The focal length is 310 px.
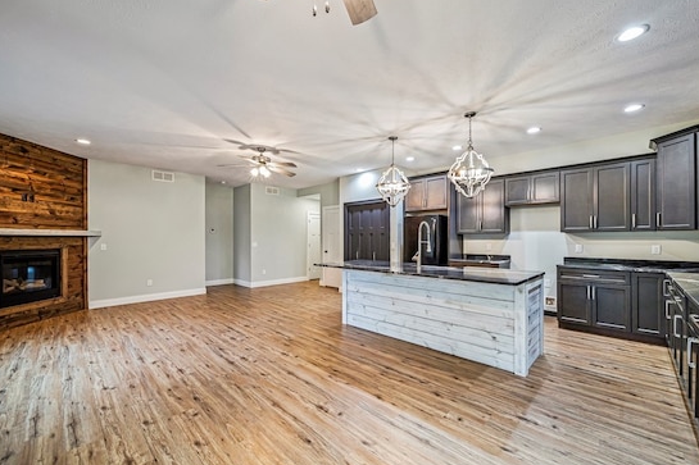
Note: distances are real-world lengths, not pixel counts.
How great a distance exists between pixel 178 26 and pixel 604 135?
5.31 m

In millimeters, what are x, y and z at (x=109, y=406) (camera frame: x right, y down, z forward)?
(-1881, 1376, 2488)

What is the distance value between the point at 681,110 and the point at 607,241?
183 cm

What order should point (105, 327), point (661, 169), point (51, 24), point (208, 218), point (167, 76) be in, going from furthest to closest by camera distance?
point (208, 218) → point (105, 327) → point (661, 169) → point (167, 76) → point (51, 24)

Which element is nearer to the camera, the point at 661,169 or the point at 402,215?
the point at 661,169

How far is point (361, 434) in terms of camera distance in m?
2.06

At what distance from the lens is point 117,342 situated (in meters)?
3.99

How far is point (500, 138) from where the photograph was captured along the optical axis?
4.60 metres

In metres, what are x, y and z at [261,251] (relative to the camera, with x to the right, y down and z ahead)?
(-2.32, 0.52, 8.38)

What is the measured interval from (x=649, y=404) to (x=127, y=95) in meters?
5.42

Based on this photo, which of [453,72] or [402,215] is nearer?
[453,72]

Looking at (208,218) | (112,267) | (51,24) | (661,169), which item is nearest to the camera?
(51,24)

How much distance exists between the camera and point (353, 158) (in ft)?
19.2

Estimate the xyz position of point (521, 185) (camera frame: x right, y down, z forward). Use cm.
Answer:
(285, -78, 514)

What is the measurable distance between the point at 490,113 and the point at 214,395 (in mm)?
4029

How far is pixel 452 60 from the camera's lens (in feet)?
8.54

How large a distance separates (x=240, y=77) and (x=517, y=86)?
8.52 ft

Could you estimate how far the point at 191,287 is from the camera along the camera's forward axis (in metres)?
7.26

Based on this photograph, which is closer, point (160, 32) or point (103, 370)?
point (160, 32)

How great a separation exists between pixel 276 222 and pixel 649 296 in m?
7.62

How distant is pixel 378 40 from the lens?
2362 millimetres

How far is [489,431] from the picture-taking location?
2063 mm

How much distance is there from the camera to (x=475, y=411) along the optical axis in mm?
2294
